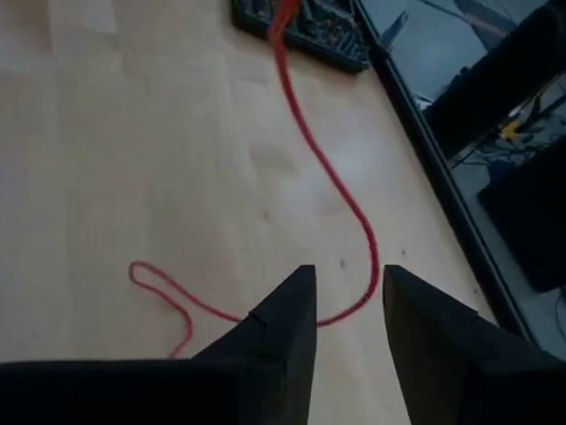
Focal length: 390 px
Q: The spot at column 23, row 336 is how far from the camera?
a: 52.6 centimeters
b: 18.7 centimeters
c: 31.4 centimeters
d: 88.1 centimeters
A: b
Q: Please tell me the depth of the spot at column 169, row 340 as seen from the camera.
a: 83.1 centimeters
b: 42.2 centimeters
c: 21.5 centimeters
A: c
Q: Compute the depth of the spot at column 95, row 108 in camera coordinates.
a: 26.6 centimeters
b: 43.4 centimeters
A: a
